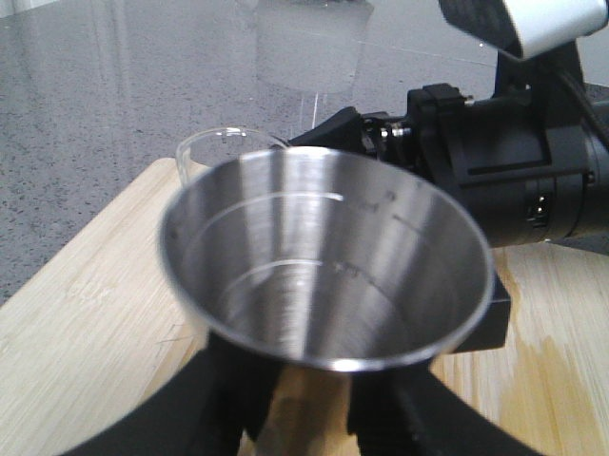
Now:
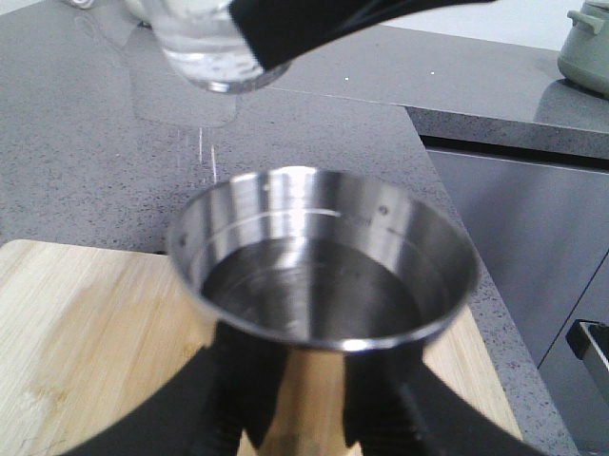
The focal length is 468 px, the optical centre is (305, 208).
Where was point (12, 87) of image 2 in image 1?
[159, 34]
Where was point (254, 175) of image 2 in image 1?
moved
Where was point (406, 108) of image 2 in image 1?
hidden
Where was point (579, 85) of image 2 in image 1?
out of view
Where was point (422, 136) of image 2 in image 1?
hidden
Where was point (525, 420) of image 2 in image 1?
out of view
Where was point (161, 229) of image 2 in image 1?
hidden
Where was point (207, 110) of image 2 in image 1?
[335, 66]
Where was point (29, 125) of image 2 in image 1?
[174, 67]
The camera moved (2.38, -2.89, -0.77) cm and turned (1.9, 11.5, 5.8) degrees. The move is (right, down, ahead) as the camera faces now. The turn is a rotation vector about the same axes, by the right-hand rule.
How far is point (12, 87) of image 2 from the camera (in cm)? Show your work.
Same point in image 1: (159, 34)
Lens distortion: small
Without the rotation = (159, 34) rotated by (-1.9, -11.5, -5.8) degrees = (32, 58)
Parallax in y = 58 - 87 = -29 px
Pixels from centre = 58 - 208 = -150 px
Depth = (focal length * move down - pixels from centre * move ahead) / parallax = (468 * (-2.89) - (-150) * (-0.77)) / (-29) = (-1352.52 - 115.5) / (-29) = -1468.02 / (-29) = 50.6 cm
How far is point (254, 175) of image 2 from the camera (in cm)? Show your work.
Same point in image 1: it moved, so can't triangulate
Depth ≈ 8.7 cm
